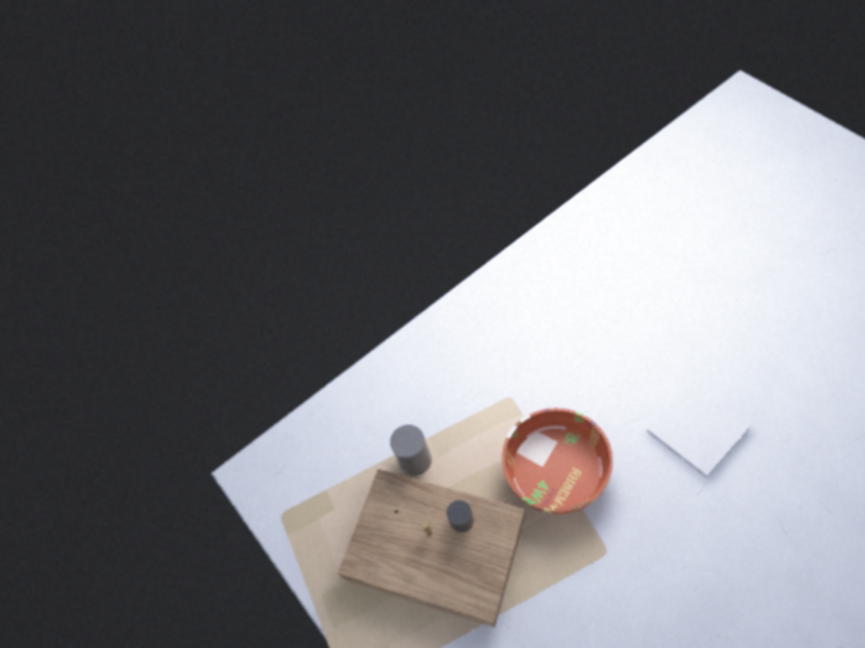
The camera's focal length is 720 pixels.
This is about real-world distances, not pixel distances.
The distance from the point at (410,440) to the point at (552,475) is 18 centimetres.
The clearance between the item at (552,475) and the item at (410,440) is 9 centimetres.
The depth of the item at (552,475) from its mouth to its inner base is 4 centimetres.
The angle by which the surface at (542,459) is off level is 0 degrees.
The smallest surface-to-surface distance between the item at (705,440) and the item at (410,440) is 28 centimetres.
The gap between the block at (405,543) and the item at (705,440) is 19 centimetres.
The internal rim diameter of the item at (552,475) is 13 centimetres.
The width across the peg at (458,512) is 3 centimetres.
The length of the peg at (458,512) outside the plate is 3 centimetres.
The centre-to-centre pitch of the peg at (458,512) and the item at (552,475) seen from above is 14 centimetres.
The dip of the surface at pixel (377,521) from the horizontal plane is 0 degrees.
